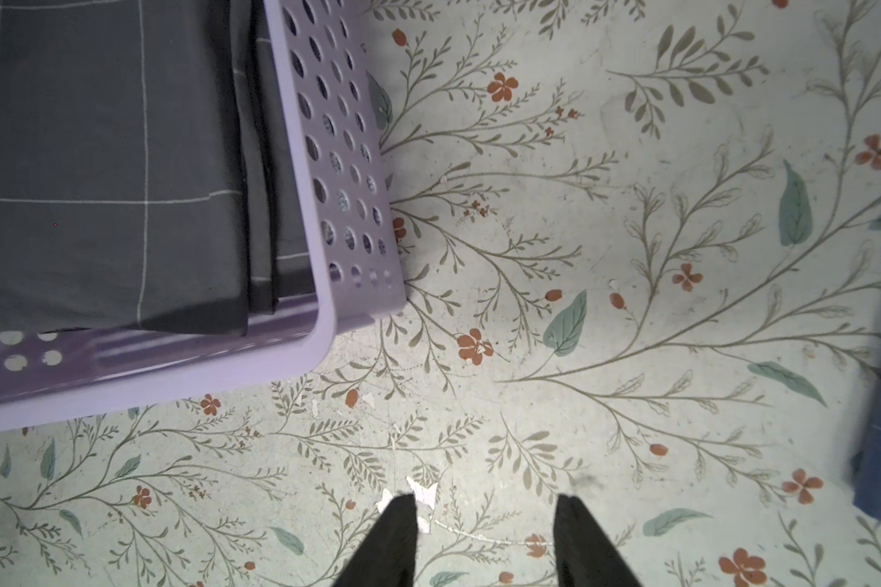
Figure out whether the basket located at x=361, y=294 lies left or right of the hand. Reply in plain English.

With the gripper as reference, the basket located at x=361, y=294 sits to the left.

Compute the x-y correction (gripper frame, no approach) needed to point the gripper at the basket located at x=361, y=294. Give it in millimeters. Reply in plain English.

The sideways and vertical offset from the gripper's axis to the basket located at x=361, y=294 is 52 mm to the left and 31 mm up.

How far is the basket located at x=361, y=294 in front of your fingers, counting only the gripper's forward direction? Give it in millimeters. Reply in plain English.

The axial distance from the jaws to the basket located at x=361, y=294 is 65 mm.

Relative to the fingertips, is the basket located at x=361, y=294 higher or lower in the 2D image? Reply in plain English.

In the 2D image, the basket located at x=361, y=294 appears higher than the fingertips.

